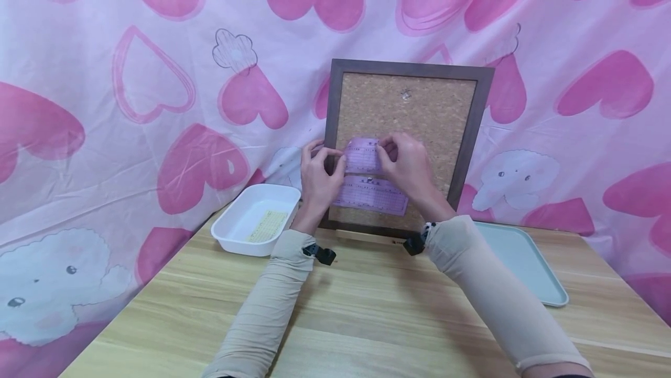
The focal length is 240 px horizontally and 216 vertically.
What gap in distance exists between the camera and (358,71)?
0.476m

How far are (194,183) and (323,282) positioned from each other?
39.8 cm

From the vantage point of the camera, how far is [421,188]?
16.40 inches

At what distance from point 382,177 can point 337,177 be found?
11.0 cm

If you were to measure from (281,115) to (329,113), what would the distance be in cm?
14.7

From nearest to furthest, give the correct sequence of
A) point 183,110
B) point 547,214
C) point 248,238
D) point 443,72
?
point 443,72
point 183,110
point 248,238
point 547,214

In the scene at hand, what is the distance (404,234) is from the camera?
0.562 metres

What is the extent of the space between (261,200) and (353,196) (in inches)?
11.33

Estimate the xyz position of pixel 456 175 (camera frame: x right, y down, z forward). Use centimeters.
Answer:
(25.2, -3.0, 50.4)

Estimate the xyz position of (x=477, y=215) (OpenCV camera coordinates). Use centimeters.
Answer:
(40.5, 8.5, 69.2)

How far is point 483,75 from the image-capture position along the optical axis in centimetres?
44.7

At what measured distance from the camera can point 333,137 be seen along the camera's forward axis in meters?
0.516

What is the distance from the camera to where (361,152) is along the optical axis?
1.685 feet

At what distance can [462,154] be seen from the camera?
493 mm

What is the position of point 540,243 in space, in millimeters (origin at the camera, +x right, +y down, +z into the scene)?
(520, 154, 614)

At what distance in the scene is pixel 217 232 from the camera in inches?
21.70

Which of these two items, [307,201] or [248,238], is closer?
[307,201]

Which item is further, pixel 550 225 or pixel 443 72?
pixel 550 225

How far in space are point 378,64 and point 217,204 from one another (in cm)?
55.4

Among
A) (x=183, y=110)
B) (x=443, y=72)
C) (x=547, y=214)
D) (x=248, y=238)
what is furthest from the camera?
(x=547, y=214)

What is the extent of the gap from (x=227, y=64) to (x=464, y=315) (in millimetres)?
726

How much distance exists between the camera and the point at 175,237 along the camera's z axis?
22.68 inches

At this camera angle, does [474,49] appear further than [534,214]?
No
